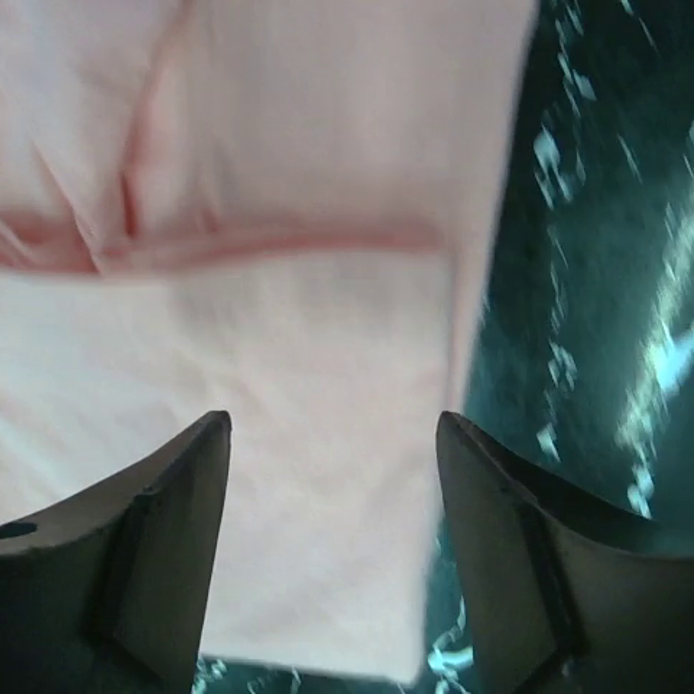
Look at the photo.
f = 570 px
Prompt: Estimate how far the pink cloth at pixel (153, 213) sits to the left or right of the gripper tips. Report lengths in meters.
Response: left 0.059 m

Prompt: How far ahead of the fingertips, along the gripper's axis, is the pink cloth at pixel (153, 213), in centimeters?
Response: 7.5 cm

